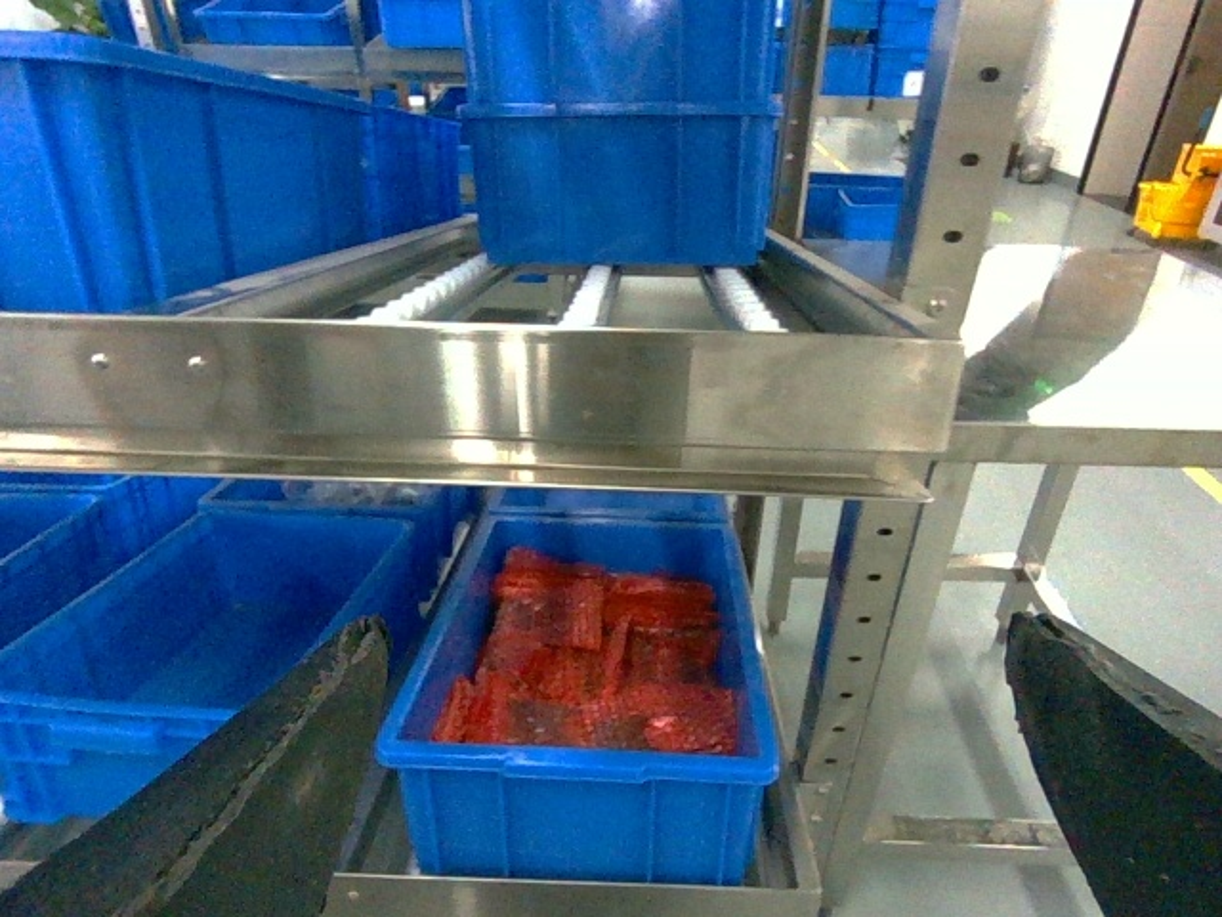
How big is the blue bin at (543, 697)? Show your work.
Real size ≈ 34.6 cm
Edges: (402, 692), (768, 707)
Size in the image = √((768 − 402)² + (707 − 692)²) = 366 px
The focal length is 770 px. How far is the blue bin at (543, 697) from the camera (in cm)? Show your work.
Distance from the camera = focal length × real size / size in the image = 770 × 34.6 / 366 = 72.8 cm
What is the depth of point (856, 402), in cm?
44.0
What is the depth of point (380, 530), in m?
1.070
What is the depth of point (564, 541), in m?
1.083
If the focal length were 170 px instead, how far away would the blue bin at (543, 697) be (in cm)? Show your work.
Distance from the camera = focal length × real size / size in the image = 170 × 34.6 / 366 = 16.1 cm
